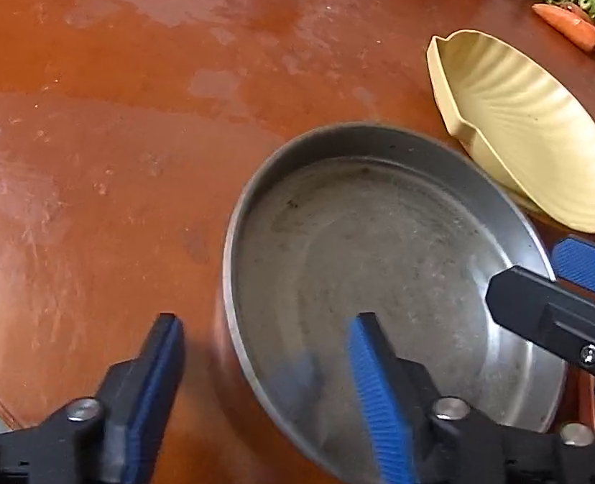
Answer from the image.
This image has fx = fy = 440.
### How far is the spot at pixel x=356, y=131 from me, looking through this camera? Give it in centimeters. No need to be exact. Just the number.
17

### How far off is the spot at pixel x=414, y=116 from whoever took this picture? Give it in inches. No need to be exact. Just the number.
9

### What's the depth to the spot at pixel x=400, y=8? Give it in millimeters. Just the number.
294

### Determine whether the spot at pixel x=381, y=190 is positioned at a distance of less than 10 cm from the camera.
no

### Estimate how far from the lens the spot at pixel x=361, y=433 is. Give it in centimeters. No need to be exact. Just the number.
13

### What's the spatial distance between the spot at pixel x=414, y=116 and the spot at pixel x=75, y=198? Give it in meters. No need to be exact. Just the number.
0.17

